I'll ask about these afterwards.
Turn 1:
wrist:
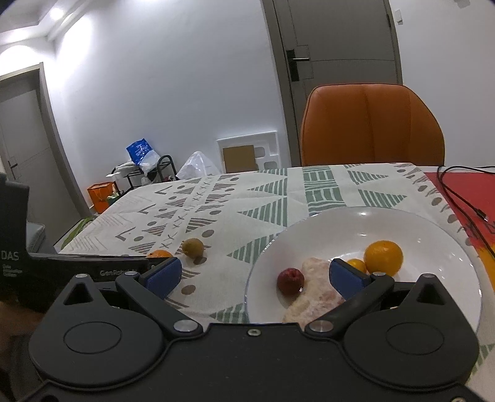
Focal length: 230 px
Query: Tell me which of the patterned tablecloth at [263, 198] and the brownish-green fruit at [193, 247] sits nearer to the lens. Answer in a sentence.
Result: The brownish-green fruit is in front.
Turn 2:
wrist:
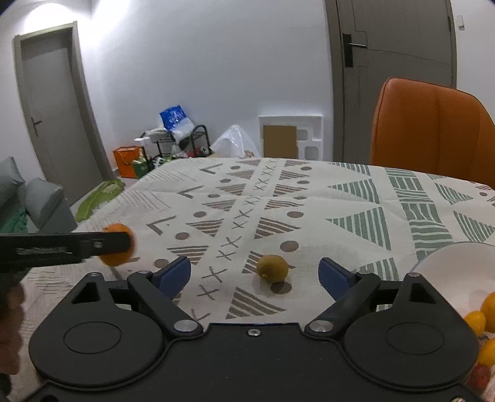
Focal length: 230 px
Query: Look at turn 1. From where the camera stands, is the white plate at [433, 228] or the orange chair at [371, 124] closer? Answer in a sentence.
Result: That's the white plate.
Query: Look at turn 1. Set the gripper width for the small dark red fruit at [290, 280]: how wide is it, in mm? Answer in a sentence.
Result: I'd put it at 25 millimeters.
